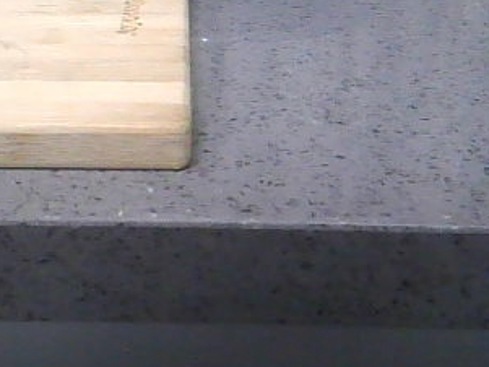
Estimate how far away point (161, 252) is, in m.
0.249
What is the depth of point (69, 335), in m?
0.286
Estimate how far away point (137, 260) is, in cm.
25.0
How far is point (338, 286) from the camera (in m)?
0.253
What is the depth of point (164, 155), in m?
0.268
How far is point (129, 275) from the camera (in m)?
0.252
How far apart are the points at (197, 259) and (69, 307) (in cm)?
4.5
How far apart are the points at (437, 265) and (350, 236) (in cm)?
3.0
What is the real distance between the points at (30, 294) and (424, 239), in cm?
12.5
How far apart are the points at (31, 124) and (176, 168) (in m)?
0.051
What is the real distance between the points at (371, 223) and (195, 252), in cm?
5.5
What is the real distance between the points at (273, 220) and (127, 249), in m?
0.046
